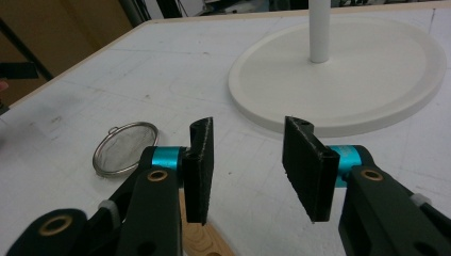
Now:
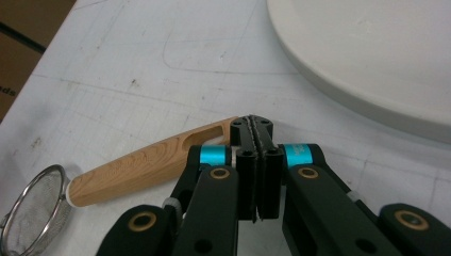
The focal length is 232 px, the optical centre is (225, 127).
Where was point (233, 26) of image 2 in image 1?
[212, 81]
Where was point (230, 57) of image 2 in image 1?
[206, 93]
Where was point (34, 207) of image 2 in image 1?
[48, 153]
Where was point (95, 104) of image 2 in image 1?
[115, 103]
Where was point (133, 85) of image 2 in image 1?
[146, 97]
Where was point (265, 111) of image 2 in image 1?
[215, 116]
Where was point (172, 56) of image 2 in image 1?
[175, 88]
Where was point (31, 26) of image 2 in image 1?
[45, 48]
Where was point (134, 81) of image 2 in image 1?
[147, 95]
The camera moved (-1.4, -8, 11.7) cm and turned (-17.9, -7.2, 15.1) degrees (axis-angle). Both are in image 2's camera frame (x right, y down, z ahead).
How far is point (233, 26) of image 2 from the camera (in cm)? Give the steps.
Same point in image 1: (212, 81)
Lens distortion: small
With the camera's turn undone = (212, 81) rotated by (17.9, 7.2, -15.1) degrees = (218, 1)
Shift in y = 1 - 26 = -25 px
Pixels from centre = 1 - 127 = -126 px
Depth = (focal length * move down - pixels from centre * move ahead) / shift = (232 * (-8) - (-126) * 11.7) / (-25) = (-1856 - (-1474.2)) / (-25) = -381.8 / (-25) = 15.3 cm
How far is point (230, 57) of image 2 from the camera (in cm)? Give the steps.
Same point in image 1: (206, 93)
Lens distortion: small
With the camera's turn undone = (206, 93) rotated by (17.9, 7.2, -15.1) degrees = (216, 17)
Shift in y = 17 - 57 = -40 px
Pixels from centre = 17 - 127 = -110 px
Depth = (focal length * move down - pixels from centre * move ahead) / shift = (232 * (-8) - (-110) * 11.7) / (-40) = (-1856 - (-1287)) / (-40) = -569 / (-40) = 14.2 cm
